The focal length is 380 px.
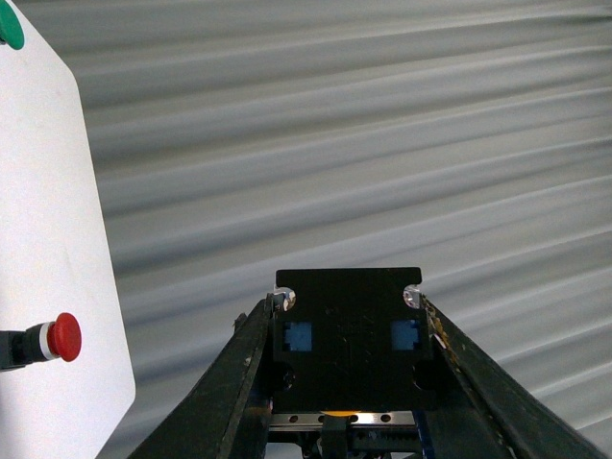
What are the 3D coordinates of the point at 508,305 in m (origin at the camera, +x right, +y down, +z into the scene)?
(0.581, 0.219, 1.089)

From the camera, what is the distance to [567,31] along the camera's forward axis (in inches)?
48.68

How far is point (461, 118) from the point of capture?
1.114 meters

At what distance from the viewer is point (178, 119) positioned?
93.6 centimetres

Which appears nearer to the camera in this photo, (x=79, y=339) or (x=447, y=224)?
(x=79, y=339)

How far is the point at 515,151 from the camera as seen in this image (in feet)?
3.756

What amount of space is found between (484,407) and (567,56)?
1.531 m

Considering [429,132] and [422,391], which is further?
[429,132]

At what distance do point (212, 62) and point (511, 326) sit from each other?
108.5 cm

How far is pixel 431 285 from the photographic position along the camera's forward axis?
3.418ft

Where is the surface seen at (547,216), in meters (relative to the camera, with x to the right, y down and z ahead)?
(0.727, -0.039, 1.148)

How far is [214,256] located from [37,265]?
0.515 metres

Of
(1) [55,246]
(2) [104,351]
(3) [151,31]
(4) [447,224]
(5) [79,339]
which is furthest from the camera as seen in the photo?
(4) [447,224]

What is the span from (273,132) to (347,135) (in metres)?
0.199

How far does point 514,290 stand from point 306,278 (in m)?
1.189

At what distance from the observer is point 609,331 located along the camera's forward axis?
1160 mm

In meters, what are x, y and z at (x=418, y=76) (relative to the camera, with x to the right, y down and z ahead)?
(0.321, -0.437, 1.096)

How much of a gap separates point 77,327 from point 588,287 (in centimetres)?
135.6

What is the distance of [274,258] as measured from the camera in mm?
958

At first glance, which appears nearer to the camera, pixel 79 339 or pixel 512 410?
pixel 512 410

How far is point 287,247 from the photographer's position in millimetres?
968

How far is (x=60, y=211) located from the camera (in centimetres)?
50.8

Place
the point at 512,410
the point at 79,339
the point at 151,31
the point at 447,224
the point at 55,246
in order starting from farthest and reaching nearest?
the point at 447,224 → the point at 151,31 → the point at 55,246 → the point at 79,339 → the point at 512,410
